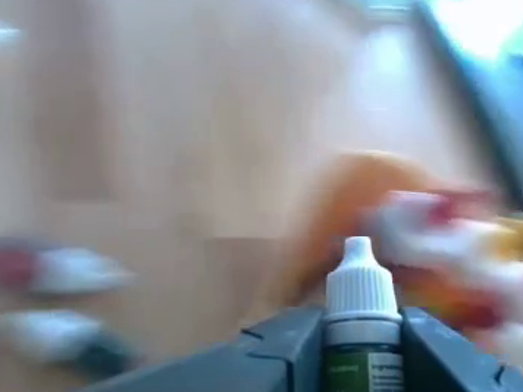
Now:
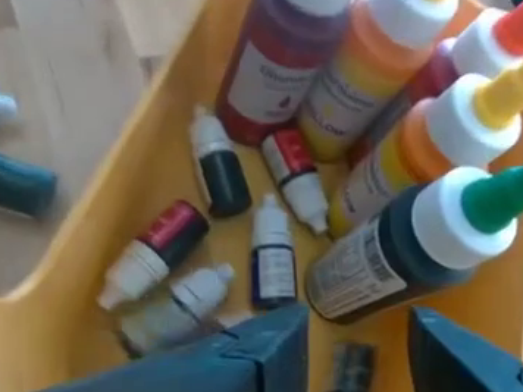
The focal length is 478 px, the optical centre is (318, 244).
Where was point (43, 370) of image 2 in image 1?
out of view
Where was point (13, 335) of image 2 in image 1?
out of view
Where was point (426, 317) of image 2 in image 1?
on the gripper
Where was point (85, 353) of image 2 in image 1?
out of view
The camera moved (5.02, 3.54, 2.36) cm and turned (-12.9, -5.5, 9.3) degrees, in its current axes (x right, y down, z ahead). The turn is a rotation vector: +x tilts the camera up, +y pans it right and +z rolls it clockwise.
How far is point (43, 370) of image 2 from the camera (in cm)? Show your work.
Match in image 1: out of view, so can't triangulate
Depth ≈ 14.1 cm
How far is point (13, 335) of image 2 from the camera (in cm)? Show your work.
Match in image 1: out of view, so can't triangulate
Depth ≈ 11.8 cm
